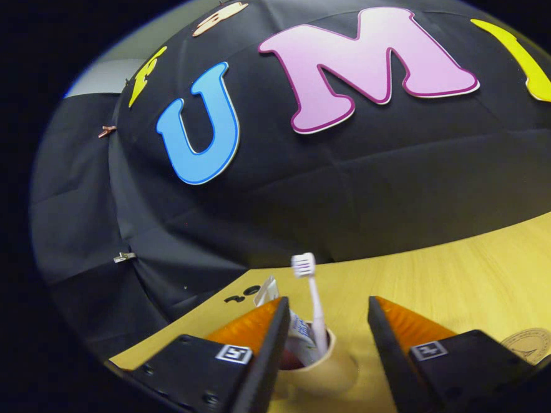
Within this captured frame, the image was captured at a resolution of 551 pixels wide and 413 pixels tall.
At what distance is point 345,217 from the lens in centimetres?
38.8

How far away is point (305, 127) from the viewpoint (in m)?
0.34

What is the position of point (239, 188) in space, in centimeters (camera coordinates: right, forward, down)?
(-8.7, 47.2, -4.7)

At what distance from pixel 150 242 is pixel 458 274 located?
36.45 inches

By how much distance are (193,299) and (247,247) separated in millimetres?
412

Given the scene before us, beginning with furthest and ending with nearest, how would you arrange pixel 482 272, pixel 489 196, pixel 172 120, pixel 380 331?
pixel 172 120 > pixel 489 196 > pixel 482 272 > pixel 380 331

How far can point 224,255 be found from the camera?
0.62 m

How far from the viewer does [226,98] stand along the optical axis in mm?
384

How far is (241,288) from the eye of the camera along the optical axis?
495 mm

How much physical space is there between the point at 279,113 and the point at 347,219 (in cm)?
27.7

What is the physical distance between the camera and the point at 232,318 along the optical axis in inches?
13.91

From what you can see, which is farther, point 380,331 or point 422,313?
point 422,313

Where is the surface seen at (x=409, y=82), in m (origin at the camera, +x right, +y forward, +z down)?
(0.202, 0.215, -0.242)

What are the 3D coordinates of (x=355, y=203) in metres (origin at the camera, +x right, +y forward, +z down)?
(0.152, 0.364, -0.007)

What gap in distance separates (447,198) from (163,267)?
0.92 meters

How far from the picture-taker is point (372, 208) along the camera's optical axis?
352 mm

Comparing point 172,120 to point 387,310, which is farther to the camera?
point 172,120

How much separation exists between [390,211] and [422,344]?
33.1 cm

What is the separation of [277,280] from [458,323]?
1.354ft

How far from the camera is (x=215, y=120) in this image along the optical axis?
41.6 centimetres

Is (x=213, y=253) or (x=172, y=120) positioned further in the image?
(x=213, y=253)

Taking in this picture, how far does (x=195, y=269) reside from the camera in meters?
0.66

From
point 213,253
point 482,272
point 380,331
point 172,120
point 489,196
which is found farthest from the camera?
point 213,253
